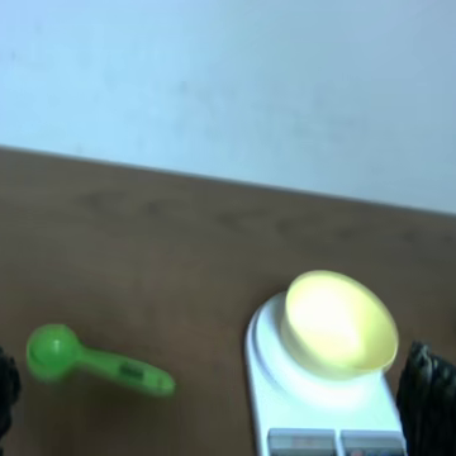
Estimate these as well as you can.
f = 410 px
The left-right offset of the pale yellow bowl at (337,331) with respect to the end effector is 0.139 m to the right.
The left-right offset of the green measuring spoon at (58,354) with respect to the end effector is 0.140 m to the left.
The left-right offset of the white scale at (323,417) with respect to the end effector is 0.108 m to the right.
The approach-axis offset between the TCP and the green measuring spoon is 0.215 m.
Ignoring sideways offset, the white scale is ahead of the fingertips along the approach axis by 0.204 m.
Seen from the camera, the pale yellow bowl lies at a depth of 0.454 m.
Aiming the end effector at the white scale requires, in the camera image, a move down.
